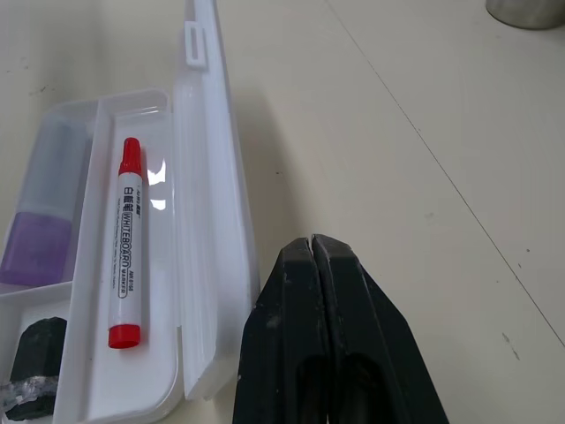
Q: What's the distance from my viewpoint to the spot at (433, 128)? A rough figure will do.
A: 0.24 m
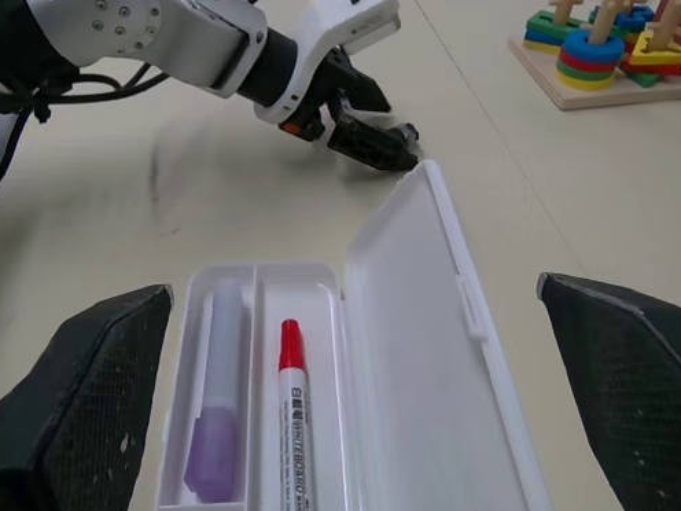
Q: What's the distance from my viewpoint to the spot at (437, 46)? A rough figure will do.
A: 0.55 m
